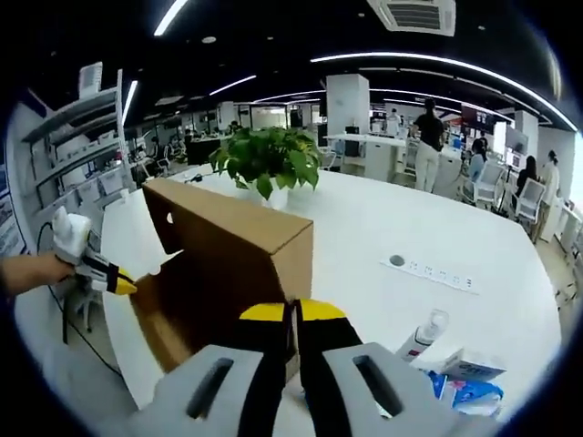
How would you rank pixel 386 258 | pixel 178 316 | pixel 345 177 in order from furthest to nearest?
pixel 345 177, pixel 386 258, pixel 178 316

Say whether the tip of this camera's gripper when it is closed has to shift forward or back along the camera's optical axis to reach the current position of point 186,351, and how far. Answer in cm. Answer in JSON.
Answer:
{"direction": "forward", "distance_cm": 9.7}

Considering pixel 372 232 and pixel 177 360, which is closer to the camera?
pixel 177 360

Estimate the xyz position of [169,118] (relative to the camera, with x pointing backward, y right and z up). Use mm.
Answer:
(-4680, -3939, 3102)

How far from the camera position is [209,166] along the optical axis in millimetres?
1504

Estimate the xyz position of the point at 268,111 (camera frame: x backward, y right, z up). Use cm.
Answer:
(-556.9, -78.6, 337.2)

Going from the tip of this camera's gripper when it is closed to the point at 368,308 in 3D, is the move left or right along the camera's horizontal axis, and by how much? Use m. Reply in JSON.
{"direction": "right", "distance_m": 0.129}

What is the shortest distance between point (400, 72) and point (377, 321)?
5.74 meters

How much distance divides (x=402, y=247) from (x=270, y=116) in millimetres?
6236

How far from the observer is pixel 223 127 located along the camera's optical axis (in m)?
5.81

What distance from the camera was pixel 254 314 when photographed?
0.292 feet

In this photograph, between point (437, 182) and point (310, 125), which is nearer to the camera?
point (437, 182)

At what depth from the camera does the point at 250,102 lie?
5655mm

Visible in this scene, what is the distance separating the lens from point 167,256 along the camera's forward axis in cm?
46.2

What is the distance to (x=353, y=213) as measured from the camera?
0.63 meters

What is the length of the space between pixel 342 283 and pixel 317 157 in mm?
420

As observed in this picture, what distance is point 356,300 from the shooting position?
1.065ft

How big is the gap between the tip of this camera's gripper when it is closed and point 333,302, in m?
0.24

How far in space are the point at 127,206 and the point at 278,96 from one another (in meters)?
6.00

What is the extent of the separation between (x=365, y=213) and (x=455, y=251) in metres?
0.33

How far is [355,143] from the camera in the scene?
172.46 inches

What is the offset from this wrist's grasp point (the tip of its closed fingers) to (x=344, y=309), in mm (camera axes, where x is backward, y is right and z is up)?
(-182, 84, -117)

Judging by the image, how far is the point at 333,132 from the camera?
5.13 m

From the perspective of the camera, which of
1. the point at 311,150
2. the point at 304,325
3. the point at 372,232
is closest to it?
the point at 304,325

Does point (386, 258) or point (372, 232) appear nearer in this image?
point (386, 258)

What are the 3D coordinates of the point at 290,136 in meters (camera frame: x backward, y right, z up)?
(-0.569, -0.007, 0.249)

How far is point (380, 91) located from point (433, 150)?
4.41 metres
